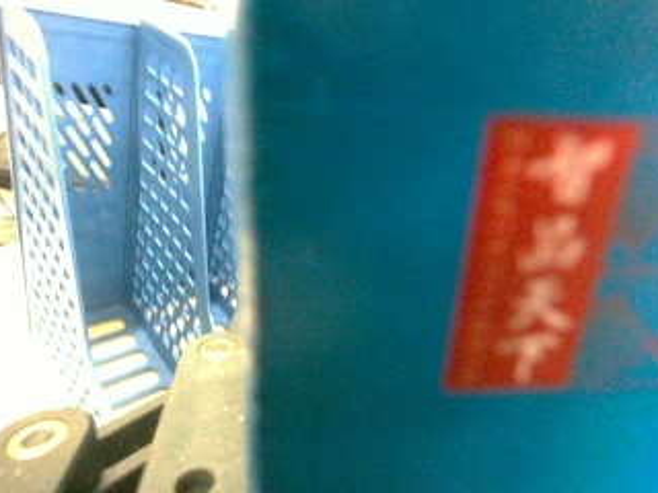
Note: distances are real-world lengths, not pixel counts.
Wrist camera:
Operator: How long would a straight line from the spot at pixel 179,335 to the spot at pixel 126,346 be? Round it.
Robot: 7cm or so.
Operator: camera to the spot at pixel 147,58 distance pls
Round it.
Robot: Roughly 31cm from the viewpoint.
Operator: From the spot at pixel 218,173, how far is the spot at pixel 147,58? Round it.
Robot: Estimated: 13cm.
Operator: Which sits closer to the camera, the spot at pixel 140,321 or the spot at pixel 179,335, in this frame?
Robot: It looks like the spot at pixel 179,335 is nearer.
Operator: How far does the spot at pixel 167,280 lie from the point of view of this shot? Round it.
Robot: 37cm, roughly.
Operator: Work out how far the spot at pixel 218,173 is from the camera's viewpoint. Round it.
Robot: 43cm from the camera.
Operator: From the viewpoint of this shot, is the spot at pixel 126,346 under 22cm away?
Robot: no
